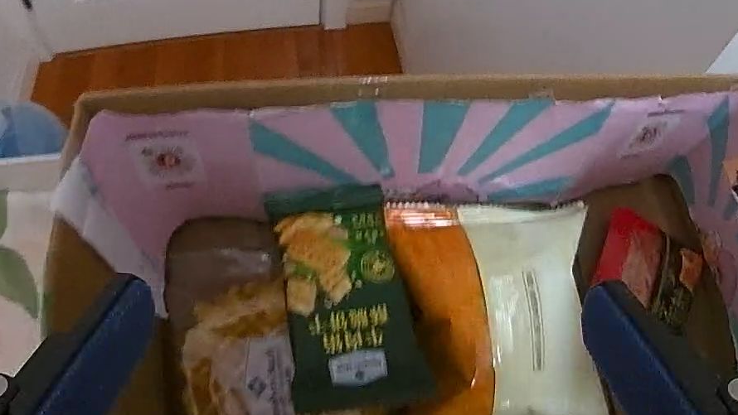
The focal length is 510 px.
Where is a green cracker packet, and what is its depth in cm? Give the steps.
Location: (349, 311)
Opposite edges: (287, 307), (405, 291)
Span in the image = √((405 - 287)² + (307 - 291)²) = 119 px
Real span ≈ 4.6 cm
Depth = focal length · real span / span in the image = 510 · 4.6 / 119 = 19.7 cm
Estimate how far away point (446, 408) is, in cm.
17.9
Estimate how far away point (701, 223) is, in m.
0.250
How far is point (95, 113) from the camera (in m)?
0.167
